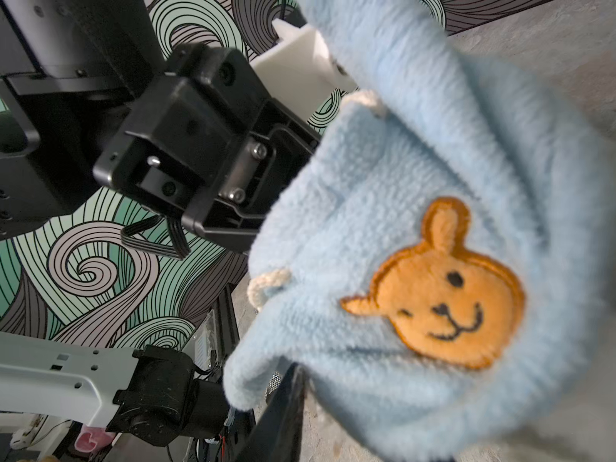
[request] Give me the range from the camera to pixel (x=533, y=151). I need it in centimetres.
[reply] 4.9 cm
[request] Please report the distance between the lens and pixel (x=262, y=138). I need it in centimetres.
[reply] 11.5 cm
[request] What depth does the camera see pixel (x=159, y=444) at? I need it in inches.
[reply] 13.5 in
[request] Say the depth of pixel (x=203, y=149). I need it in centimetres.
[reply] 11.3 cm
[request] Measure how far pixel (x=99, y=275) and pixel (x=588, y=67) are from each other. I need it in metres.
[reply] 0.849 m
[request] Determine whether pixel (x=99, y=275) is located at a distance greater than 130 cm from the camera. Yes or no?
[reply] no
